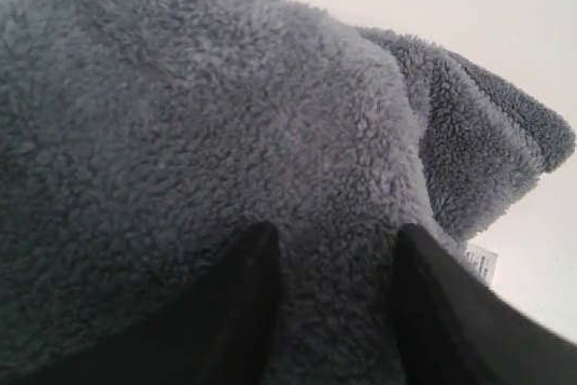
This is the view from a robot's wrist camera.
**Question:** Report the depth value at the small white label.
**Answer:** I'd say 96 millimetres.

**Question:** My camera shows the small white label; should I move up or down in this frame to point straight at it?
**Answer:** Up, in its own frame.

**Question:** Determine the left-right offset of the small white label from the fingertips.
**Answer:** 26 millimetres right, roughly.

